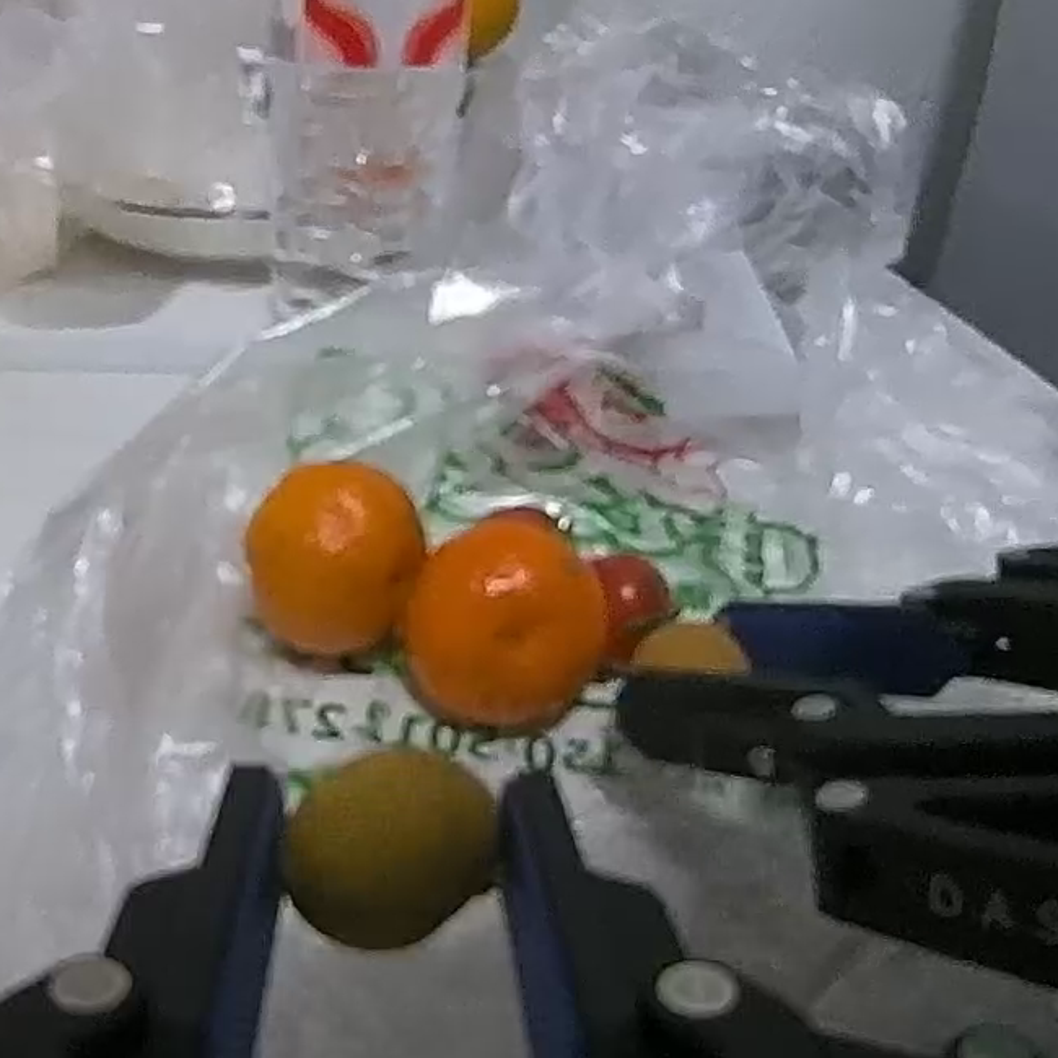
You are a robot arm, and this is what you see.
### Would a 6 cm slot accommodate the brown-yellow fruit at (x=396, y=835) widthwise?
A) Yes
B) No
A

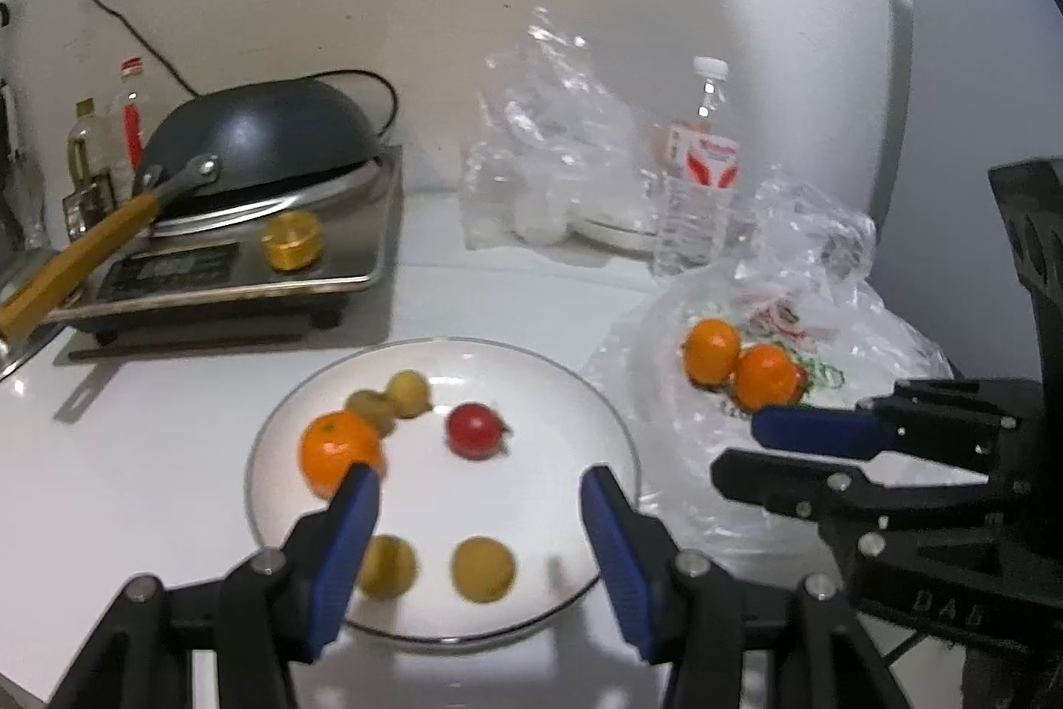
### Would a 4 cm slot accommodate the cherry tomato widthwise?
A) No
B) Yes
B

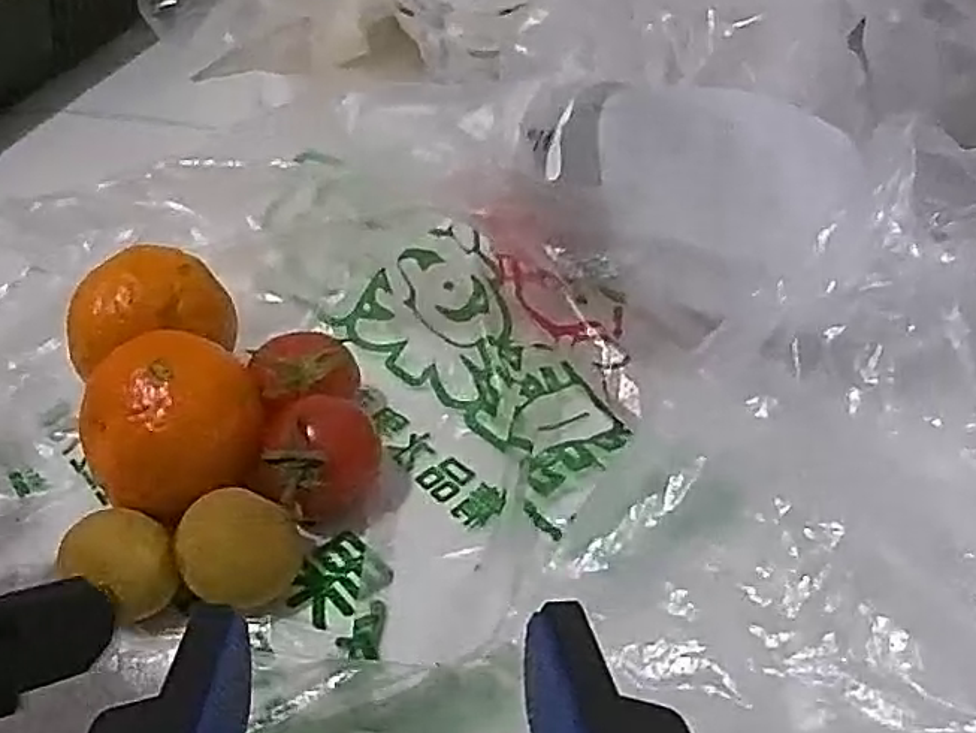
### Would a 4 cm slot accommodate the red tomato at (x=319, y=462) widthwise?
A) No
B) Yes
B

